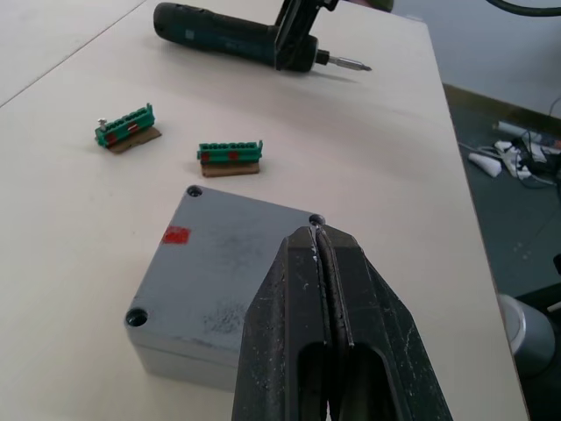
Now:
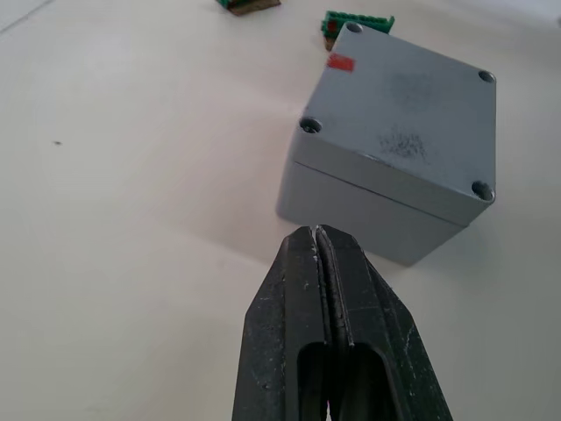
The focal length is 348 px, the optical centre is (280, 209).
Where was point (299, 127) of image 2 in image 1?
[125, 321]
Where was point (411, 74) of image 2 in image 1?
[245, 234]
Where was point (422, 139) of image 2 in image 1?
[245, 307]
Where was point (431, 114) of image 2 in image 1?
[258, 276]
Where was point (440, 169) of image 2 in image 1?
hidden
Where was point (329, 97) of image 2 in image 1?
[160, 279]
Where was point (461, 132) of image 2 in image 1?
hidden
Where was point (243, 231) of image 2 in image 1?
[107, 400]
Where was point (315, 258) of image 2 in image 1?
on the gripper
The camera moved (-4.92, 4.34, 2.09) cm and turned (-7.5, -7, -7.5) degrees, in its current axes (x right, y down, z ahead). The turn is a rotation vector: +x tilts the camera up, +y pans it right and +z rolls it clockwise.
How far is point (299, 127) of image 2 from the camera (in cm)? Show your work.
In image 1: (125, 321)
Lens distortion: small
Without the rotation = (125, 321) rotated by (7.5, 7, 7.5) degrees = (168, 252)
Parallax in x = 168 - 299 = -131 px
Pixels from centre = 168 - 280 = -112 px
Depth = (focal length * move right - pixels from centre * move ahead) / parallax = (348 * (-4.92) - (-112) * 2.09) / (-131) = (-1712.16 - (-234.08)) / (-131) = -1478.08 / (-131) = 11.3 cm
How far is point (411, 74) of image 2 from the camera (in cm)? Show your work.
In image 1: (245, 234)
Lens distortion: small
Without the rotation = (245, 234) rotated by (7.5, 7, 7.5) degrees = (288, 186)
Parallax in x = 288 - 411 = -123 px
Pixels from centre = 288 - 280 = 8 px
Depth = (focal length * move right - pixels from centre * move ahead) / parallax = (348 * (-4.92) - 8 * 2.09) / (-123) = (-1712.16 - 16.72) / (-123) = -1728.88 / (-123) = 14.1 cm
